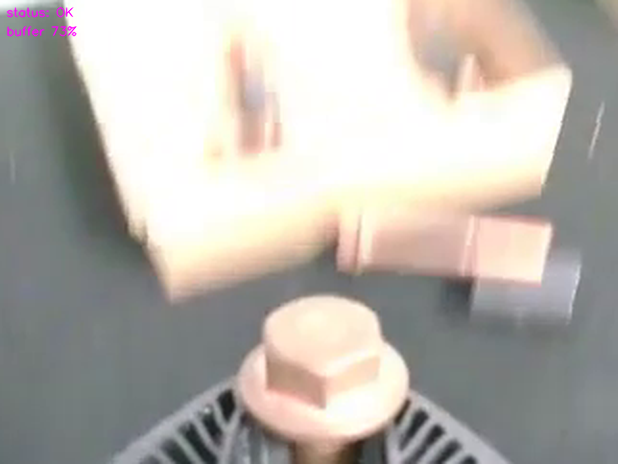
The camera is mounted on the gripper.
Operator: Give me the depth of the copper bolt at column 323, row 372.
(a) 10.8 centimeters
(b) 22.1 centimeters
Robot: a
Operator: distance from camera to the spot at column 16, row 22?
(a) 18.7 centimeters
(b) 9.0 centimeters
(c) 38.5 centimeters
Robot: c
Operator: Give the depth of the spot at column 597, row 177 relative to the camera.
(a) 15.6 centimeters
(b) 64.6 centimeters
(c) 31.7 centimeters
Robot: c
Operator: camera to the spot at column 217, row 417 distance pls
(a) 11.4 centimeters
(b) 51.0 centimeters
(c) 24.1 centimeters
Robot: a
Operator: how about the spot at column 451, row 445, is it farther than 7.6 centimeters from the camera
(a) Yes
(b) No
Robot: a
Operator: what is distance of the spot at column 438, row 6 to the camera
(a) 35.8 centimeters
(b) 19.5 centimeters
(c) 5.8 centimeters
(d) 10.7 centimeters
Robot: a
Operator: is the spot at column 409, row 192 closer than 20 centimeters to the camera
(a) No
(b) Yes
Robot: a
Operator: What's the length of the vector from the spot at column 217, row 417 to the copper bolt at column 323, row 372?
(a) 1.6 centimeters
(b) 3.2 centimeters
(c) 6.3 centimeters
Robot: a
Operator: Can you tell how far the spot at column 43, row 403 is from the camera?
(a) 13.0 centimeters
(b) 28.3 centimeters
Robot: b
